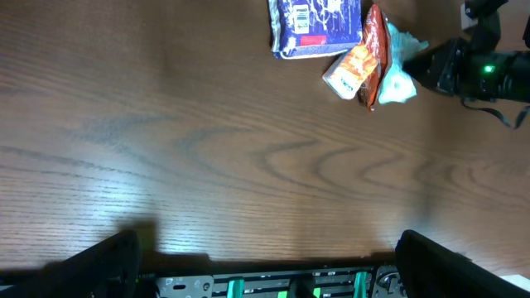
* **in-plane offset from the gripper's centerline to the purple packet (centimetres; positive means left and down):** [-7, -6]
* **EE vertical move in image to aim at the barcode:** up
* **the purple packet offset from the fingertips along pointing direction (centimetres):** 31
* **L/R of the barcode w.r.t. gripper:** right
